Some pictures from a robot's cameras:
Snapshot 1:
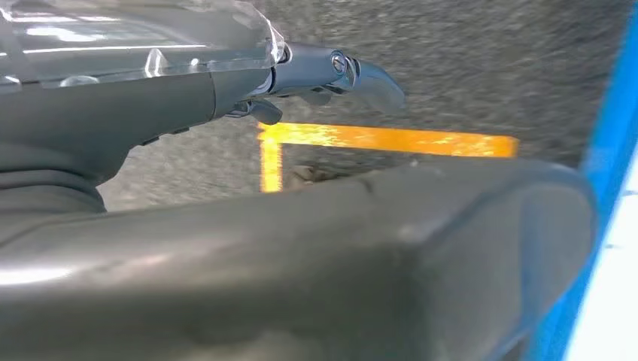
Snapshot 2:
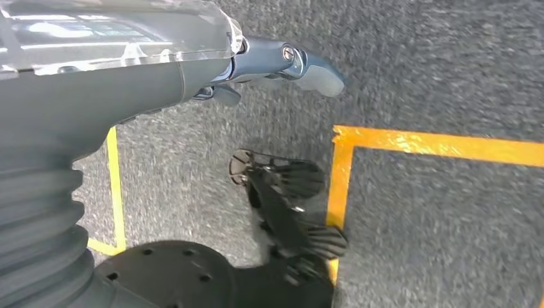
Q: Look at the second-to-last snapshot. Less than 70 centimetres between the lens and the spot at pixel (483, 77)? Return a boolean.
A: True
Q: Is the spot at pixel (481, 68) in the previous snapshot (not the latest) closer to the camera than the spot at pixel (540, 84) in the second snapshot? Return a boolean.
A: False
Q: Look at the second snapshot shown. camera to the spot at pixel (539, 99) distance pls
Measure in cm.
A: 26.9 centimetres.
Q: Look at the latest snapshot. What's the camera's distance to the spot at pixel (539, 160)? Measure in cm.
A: 27.7 centimetres.
